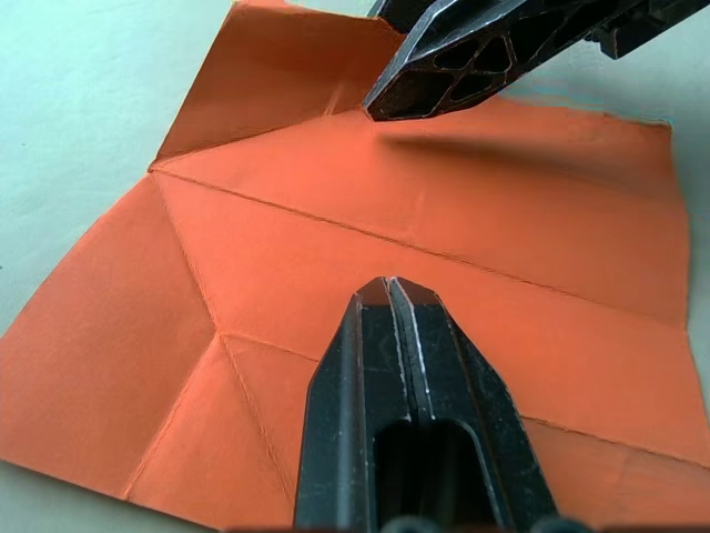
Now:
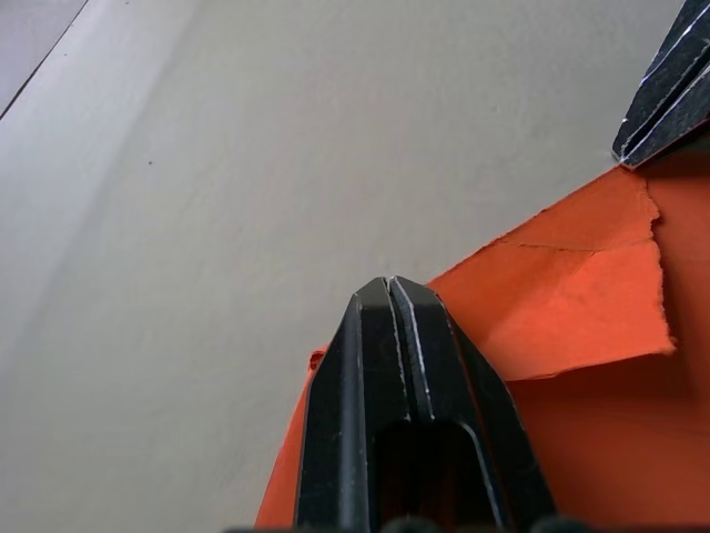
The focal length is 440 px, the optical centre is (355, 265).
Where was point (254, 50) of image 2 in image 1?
out of view
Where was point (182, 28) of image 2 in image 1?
out of view
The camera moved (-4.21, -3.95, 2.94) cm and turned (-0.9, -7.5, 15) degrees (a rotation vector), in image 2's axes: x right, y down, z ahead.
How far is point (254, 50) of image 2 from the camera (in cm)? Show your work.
Match in image 1: out of view, so can't triangulate
Depth ≈ 15.2 cm
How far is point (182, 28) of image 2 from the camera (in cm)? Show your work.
Match in image 1: out of view, so can't triangulate
Depth ≈ 16.6 cm
